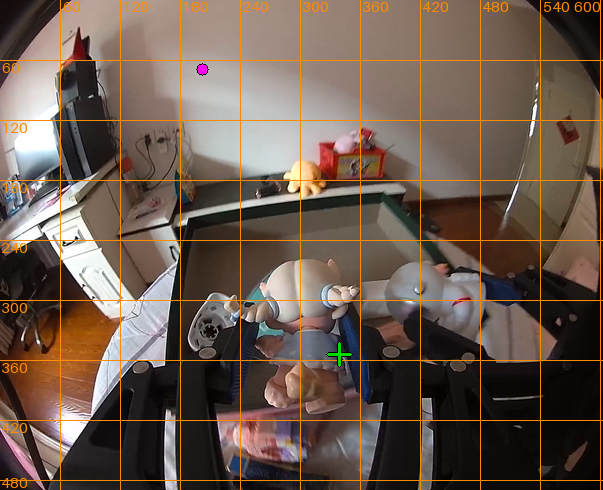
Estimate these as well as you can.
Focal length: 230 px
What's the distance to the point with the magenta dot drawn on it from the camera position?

818 millimeters

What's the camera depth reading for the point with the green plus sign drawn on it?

93 millimeters

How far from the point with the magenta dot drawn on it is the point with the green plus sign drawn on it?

1270 millimeters

